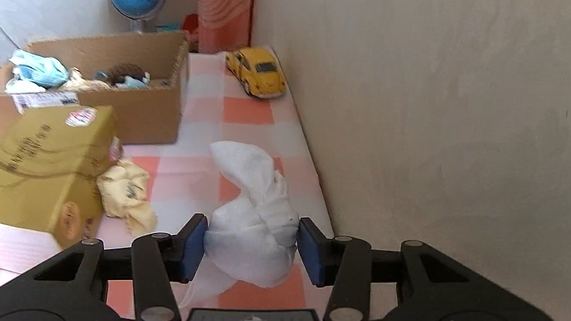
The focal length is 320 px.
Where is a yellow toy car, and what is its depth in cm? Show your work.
Pixel: (253, 64)
Endpoints: (239, 80), (276, 63)
Size in pixels = sqrt((276 - 239)^2 + (80 - 63)^2) = 41 px
True size ≈ 5.1 cm
Depth = focal length * true size / size in pixels = 320 * 5.1 / 41 = 39.8 cm
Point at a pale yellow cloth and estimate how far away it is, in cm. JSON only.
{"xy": [122, 184], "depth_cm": 21.7}
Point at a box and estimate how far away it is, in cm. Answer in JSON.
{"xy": [33, 200], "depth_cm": 15.8}
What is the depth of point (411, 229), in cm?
14.2
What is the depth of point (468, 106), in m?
0.10
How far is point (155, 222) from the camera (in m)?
0.22
